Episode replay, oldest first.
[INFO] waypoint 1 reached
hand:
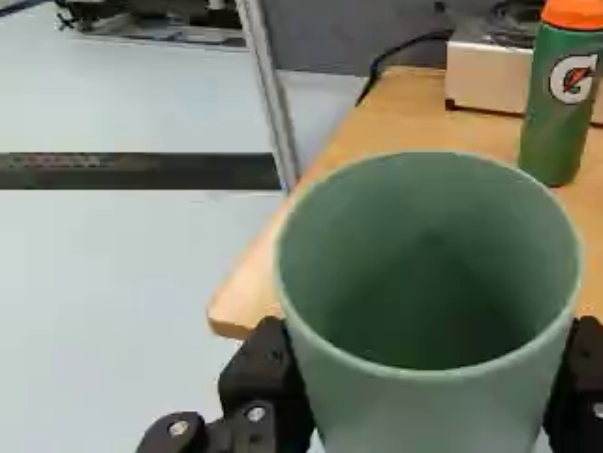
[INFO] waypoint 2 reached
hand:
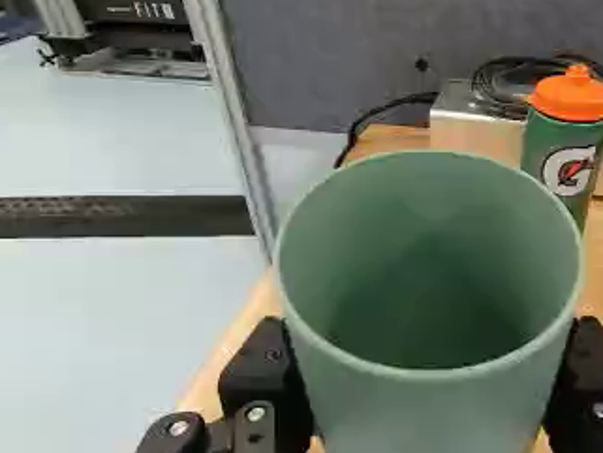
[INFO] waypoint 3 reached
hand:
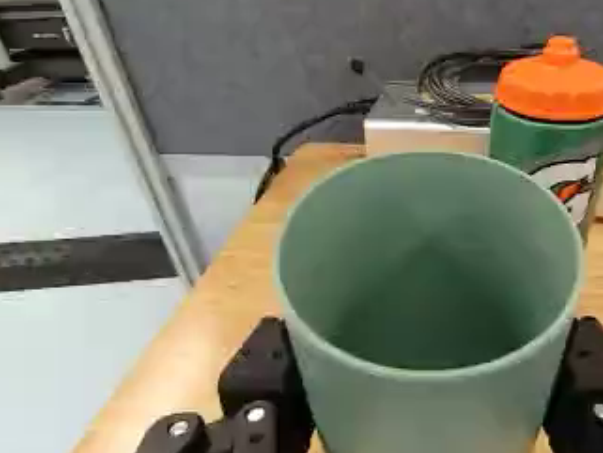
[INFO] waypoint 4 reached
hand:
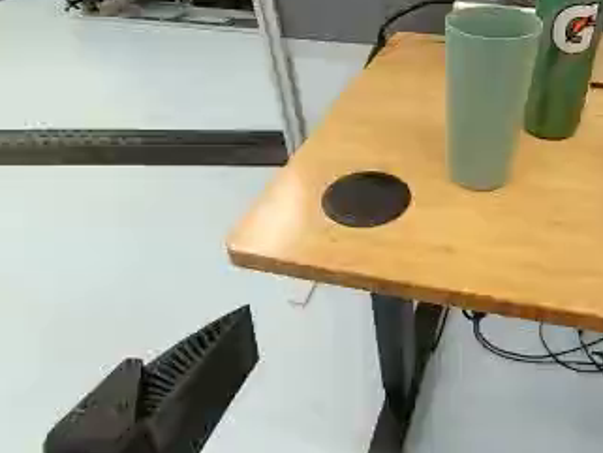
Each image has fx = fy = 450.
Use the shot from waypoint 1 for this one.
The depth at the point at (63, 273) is 162 cm.
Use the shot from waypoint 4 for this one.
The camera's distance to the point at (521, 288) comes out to 34 cm.
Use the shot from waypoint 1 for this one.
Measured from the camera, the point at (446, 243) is 15 cm away.
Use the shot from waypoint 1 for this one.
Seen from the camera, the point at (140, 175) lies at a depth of 201 cm.
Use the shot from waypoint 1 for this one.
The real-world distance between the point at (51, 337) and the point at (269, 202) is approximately 73 cm.
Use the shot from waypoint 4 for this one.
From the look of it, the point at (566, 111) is 47 cm from the camera.
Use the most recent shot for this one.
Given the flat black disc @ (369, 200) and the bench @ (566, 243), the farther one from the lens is the flat black disc.
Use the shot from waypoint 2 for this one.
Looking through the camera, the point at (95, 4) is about 312 cm away.
